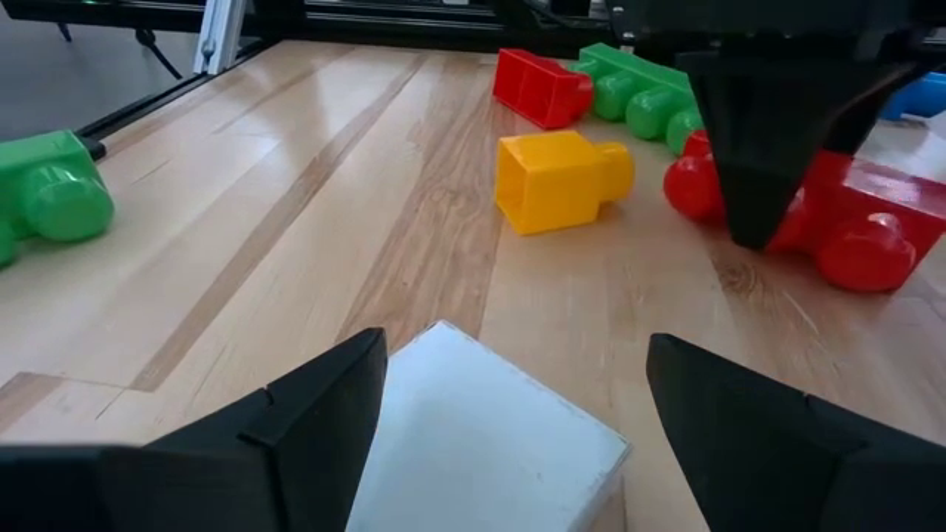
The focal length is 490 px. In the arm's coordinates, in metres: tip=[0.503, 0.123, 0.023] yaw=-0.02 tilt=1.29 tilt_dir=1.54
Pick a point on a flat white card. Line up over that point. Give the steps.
Flat white card: pixel (473, 429)
Going straight down, the gripper lands at: (516, 394)
Error right in the picture ~ -0.011 m
Error up in the picture ~ -0.010 m
Picture right, in the arm's axes = (cos(yaw), sin(yaw)) = (cos(-0.02), sin(-0.02)) = (1.000, -0.020)
Picture up, in the arm's axes = (-sin(yaw), cos(yaw)) = (0.020, 1.000)
Move = error right * picture right + error up * picture up = -0.011 * (1.000, -0.020) + (-0.010) * (0.020, 1.000) = (-0.011, -0.010) m
Target = tip + move = (0.503, 0.123) + (-0.011, -0.010) = (0.492, 0.113) m
Distance to move = sqrt((-0.011)**2 + (-0.010)**2) = 0.015 m
Lined up already (within 0.02 m)? 0.015 < 0.02, so yes
